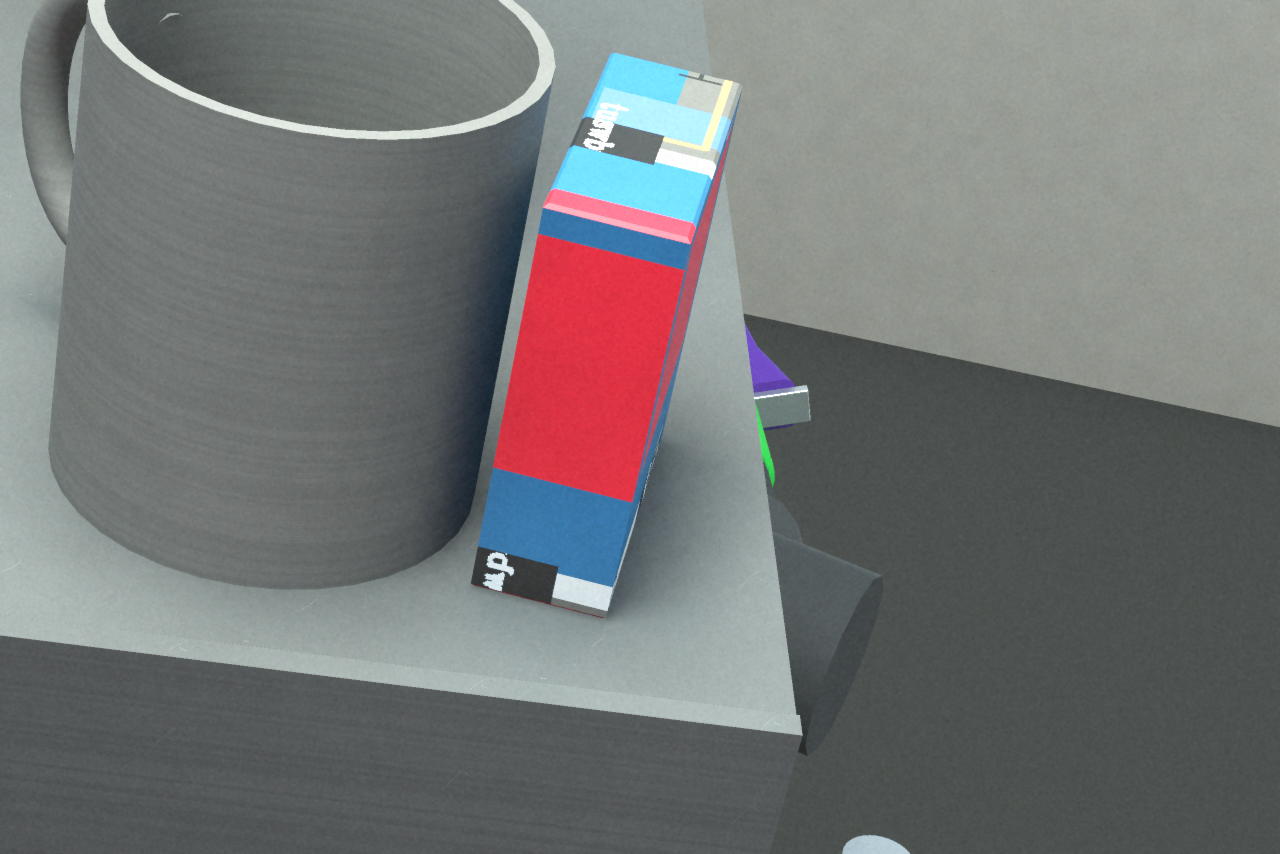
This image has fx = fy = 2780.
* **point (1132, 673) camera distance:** 338 centimeters.
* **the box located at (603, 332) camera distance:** 52 centimeters.
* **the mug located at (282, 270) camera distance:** 50 centimeters.
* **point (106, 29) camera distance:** 50 centimeters.
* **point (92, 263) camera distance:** 52 centimeters.
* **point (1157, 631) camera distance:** 347 centimeters.
